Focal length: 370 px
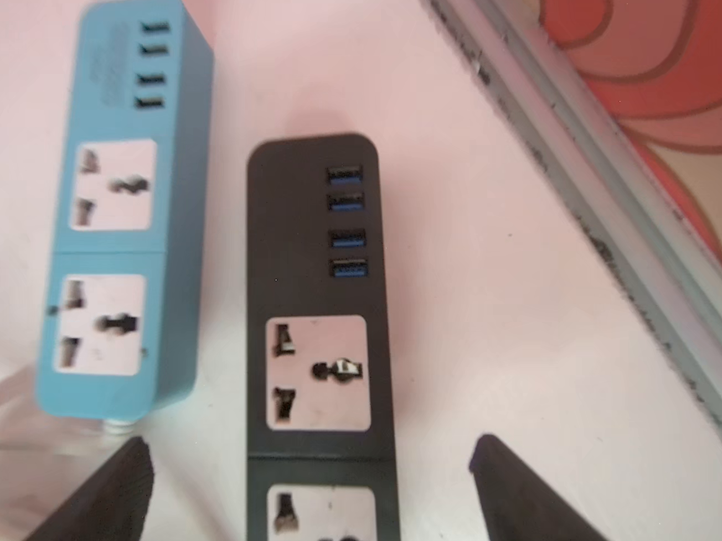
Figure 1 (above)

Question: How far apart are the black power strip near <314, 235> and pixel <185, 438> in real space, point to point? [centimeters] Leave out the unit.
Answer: 10.3

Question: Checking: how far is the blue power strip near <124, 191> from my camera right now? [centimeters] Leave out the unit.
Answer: 13.8

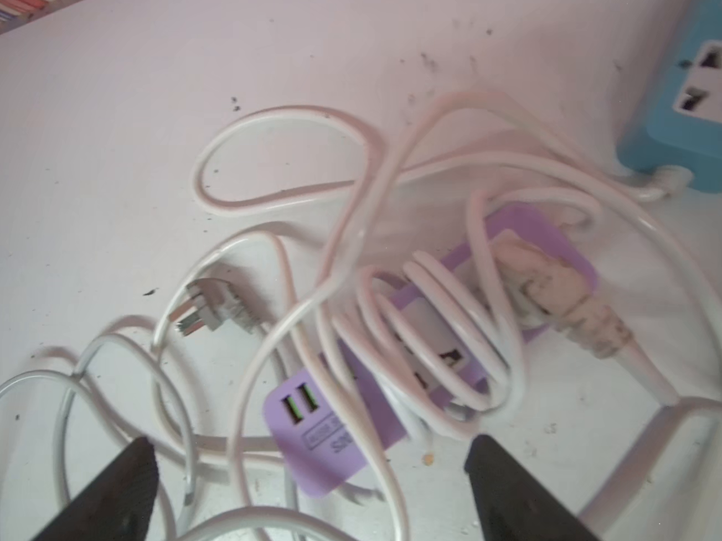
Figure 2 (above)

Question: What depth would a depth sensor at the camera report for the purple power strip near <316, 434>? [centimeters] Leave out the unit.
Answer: 17.8

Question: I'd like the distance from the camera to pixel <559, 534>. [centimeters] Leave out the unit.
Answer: 7.2

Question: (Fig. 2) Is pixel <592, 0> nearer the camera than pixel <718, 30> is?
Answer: nope

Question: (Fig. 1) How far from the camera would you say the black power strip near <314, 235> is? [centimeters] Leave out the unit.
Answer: 13.4

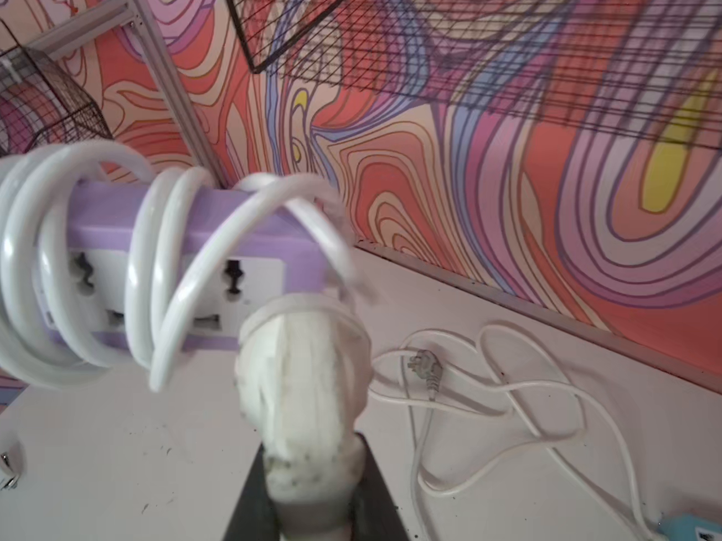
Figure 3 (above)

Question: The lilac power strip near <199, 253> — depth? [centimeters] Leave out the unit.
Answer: 10.5

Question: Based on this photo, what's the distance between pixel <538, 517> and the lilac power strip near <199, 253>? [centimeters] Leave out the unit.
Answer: 46.9

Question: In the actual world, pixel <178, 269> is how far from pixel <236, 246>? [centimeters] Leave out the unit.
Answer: 2.0

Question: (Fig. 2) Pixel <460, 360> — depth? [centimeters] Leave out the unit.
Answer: 17.6

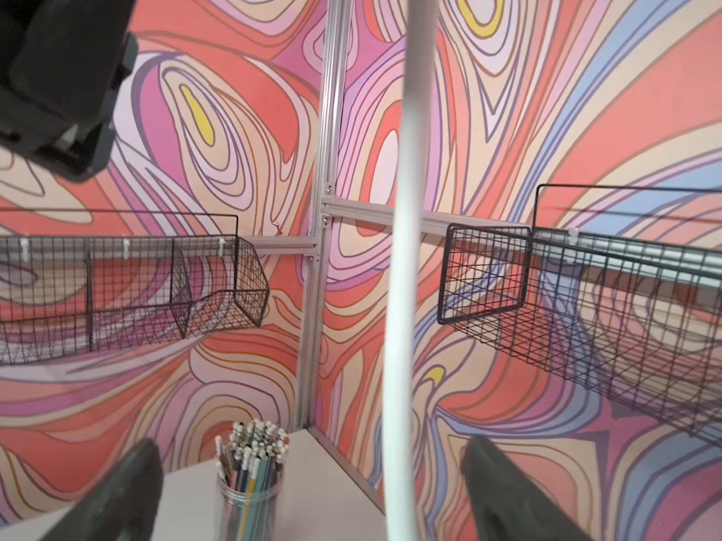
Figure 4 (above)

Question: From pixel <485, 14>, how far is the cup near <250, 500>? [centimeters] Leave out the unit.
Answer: 65.9

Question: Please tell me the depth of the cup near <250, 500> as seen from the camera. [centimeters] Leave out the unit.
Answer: 42.7

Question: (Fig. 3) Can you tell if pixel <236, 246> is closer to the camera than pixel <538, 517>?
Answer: yep

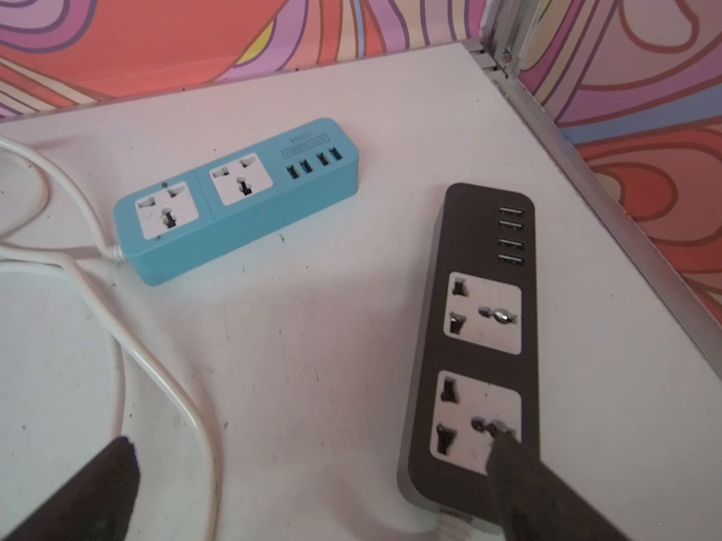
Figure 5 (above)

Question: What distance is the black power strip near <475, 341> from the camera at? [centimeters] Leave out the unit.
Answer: 19.7

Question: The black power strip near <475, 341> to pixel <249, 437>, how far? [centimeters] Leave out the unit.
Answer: 12.2

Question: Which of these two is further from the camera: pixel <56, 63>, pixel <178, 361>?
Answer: pixel <56, 63>

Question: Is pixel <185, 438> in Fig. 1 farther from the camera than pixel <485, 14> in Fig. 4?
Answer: nope

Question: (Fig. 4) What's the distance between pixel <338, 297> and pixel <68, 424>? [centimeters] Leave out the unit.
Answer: 50.9

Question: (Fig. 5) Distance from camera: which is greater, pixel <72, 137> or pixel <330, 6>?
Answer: pixel <330, 6>

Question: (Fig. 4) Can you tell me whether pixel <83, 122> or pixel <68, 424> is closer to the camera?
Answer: pixel <83, 122>

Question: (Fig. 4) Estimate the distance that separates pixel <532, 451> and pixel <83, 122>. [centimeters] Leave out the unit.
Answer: 56.2

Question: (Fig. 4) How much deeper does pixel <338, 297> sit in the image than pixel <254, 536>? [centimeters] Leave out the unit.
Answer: 33.6

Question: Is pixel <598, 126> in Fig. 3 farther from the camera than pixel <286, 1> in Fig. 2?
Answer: yep

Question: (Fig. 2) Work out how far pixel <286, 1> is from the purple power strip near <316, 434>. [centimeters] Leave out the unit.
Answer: 29.6

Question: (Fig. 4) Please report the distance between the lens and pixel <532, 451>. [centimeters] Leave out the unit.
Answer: 51.0

